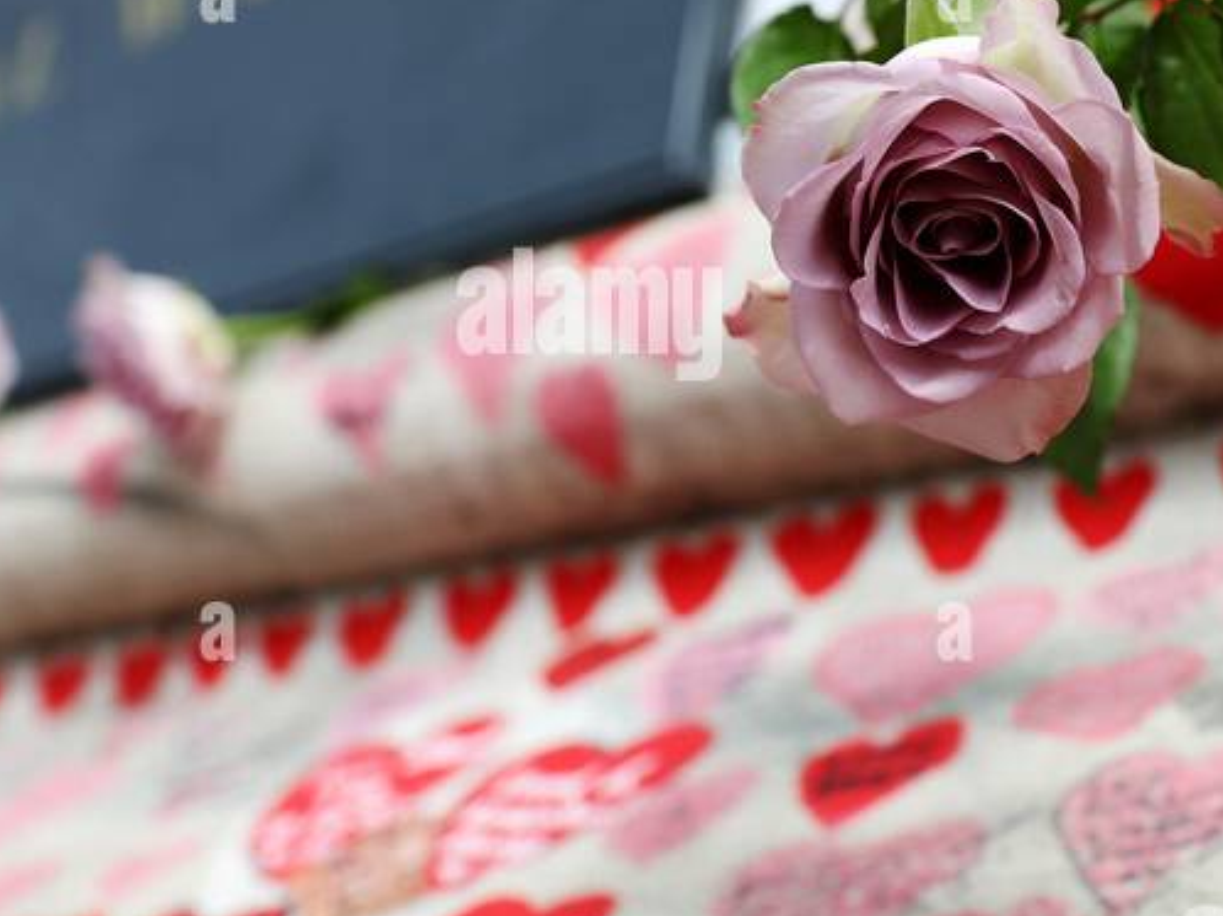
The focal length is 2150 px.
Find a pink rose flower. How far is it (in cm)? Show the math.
Pixel: (961, 229)
Endpoints: (801, 389), (1101, 74)
Span in pixels = sqrt((1101 - 801)**2 + (389 - 74)**2) = 435 px
True span ~ 7.7 cm
Distance from the camera = focal length * true span / span in pixels = 2150 * 7.7 / 435 = 38.1 cm
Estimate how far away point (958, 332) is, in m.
0.387
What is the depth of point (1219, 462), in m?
0.652
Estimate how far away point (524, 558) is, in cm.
82.3
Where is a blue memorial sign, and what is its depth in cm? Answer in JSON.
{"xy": [74, 65], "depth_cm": 123.4}
